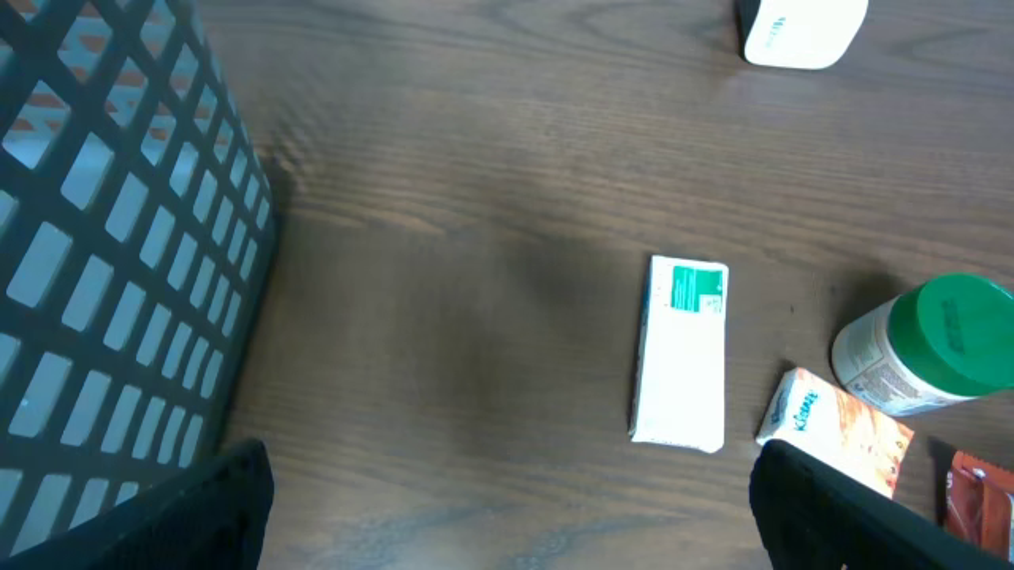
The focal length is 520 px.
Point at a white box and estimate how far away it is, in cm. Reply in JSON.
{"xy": [677, 418], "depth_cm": 30.4}
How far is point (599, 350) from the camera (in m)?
0.347
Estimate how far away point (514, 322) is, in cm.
35.4
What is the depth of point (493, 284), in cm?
36.5
